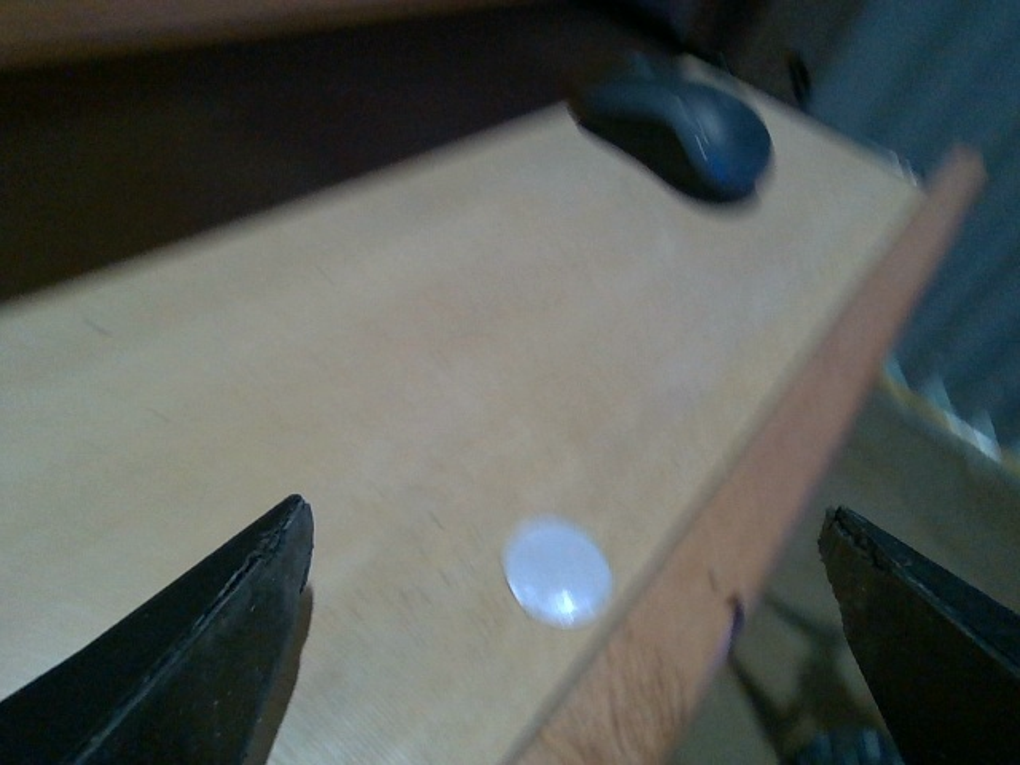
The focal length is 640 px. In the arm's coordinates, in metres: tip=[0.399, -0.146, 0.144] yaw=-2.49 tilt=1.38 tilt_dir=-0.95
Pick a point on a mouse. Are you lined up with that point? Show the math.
Mouse: pixel (678, 136)
Where the gripper would land, going straight down: (509, 649)
Offset right in the picture ≈ 0.069 m
Offset up in the picture ≈ 0.233 m
Picture right, in the arm's axes = (cos(yaw), sin(yaw)) = (cos(-2.49), sin(-2.49)) = (-0.795, -0.606)
Picture up, in the arm's axes = (-sin(yaw), cos(yaw)) = (0.606, -0.795)
Move = offset right × picture right + offset up × picture up = 0.069 × (-0.795, -0.606) + 0.233 × (0.606, -0.795) = (0.086, -0.227) m
New position = tip + move = (0.399, -0.146) + (0.086, -0.227) = (0.485, -0.373) m
Distance to move = √(0.086² + (-0.227)²) = 0.243 m
Lined up (within 0.02 m)? 0.243 ≥ 0.02, so no
